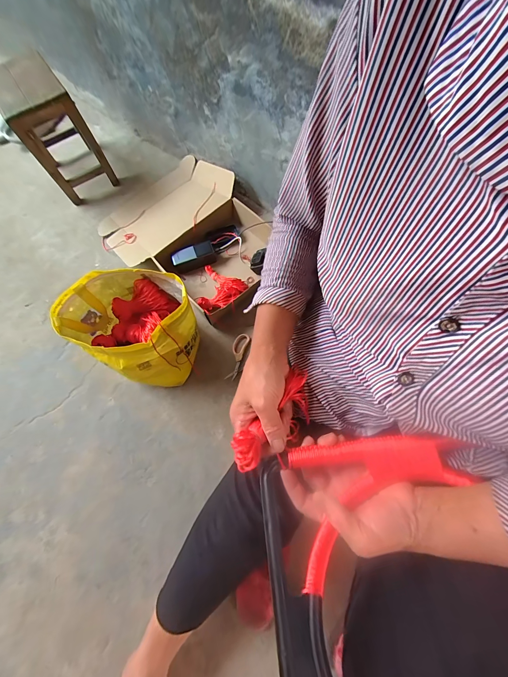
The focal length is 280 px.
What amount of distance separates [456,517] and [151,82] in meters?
1.146

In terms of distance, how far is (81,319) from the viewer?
0.656 m

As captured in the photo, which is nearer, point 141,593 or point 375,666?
point 375,666

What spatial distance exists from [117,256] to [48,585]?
857 mm

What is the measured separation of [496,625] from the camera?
0.286 metres

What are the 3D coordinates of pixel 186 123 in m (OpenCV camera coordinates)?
(-0.201, -0.638, 0.827)

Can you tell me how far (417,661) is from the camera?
0.283 meters

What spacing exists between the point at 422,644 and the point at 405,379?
0.925ft

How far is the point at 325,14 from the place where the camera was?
1.470 ft

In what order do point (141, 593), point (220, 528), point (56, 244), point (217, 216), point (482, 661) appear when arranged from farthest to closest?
point (56, 244), point (217, 216), point (141, 593), point (220, 528), point (482, 661)

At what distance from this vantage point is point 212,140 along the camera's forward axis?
830mm

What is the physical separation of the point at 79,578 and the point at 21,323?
709 mm

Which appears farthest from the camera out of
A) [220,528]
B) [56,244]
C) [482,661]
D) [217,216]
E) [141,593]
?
[56,244]

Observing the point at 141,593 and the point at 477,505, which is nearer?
the point at 477,505

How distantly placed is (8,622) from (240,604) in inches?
19.39

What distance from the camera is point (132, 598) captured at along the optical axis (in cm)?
59.7

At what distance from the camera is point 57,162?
1.108 meters

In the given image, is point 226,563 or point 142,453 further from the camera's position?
point 142,453

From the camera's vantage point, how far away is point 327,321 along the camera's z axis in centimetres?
37.9

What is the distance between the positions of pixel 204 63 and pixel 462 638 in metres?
1.047

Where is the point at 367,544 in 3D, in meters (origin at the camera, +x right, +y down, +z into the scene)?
(0.108, 0.195, 0.264)

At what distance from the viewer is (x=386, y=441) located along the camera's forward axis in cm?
33.2

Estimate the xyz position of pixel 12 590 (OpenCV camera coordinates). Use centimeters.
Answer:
(-52.6, 55.0, 60.7)
